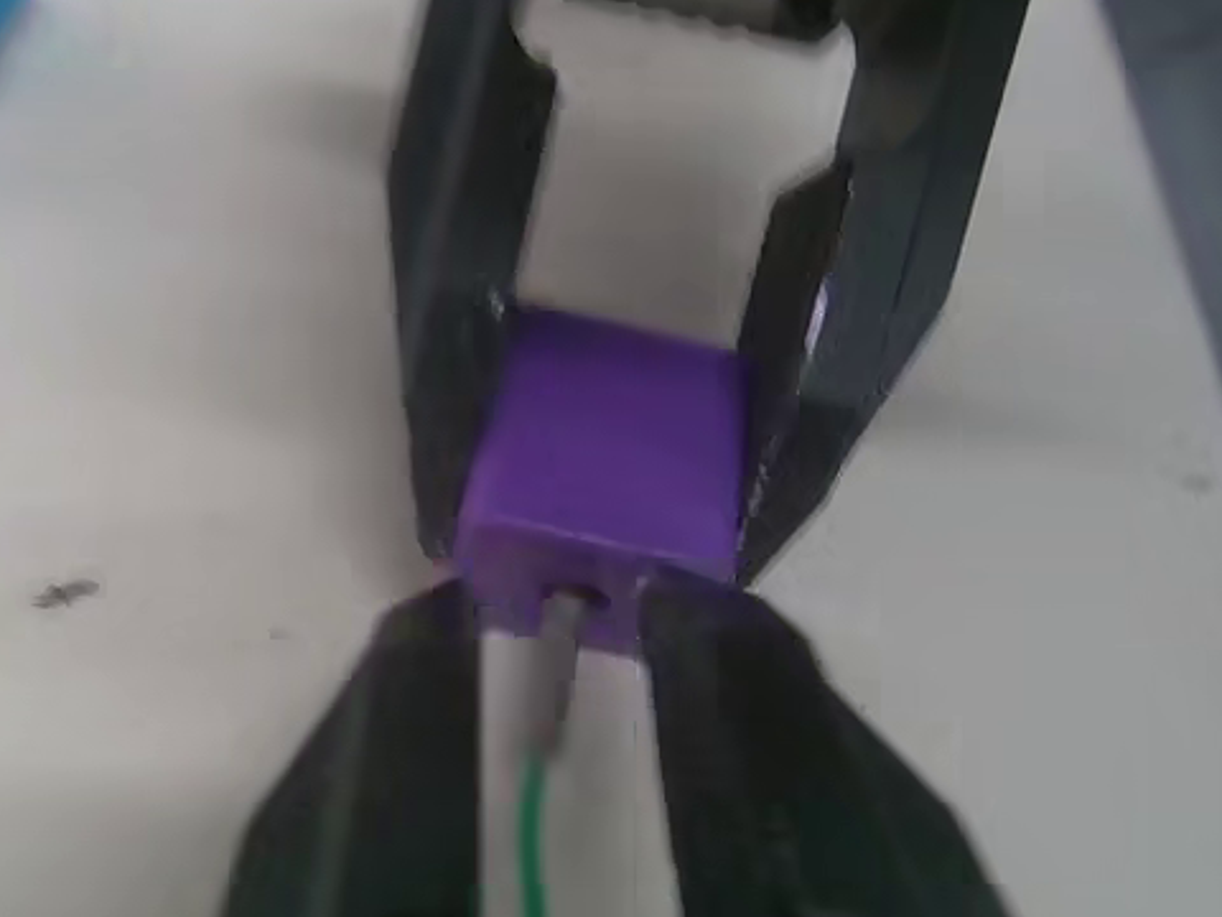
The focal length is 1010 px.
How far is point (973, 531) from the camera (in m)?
0.138
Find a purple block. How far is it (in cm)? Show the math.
Pixel: (612, 454)
Edges: (478, 459), (736, 517)
Span in the image = √((736 - 478)² + (517 - 459)²) = 264 px
Physical span ≈ 2.7 cm
Depth = focal length · physical span / span in the image = 1010 · 2.7 / 264 = 10.3 cm
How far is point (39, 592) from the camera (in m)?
0.118
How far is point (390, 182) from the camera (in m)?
0.101
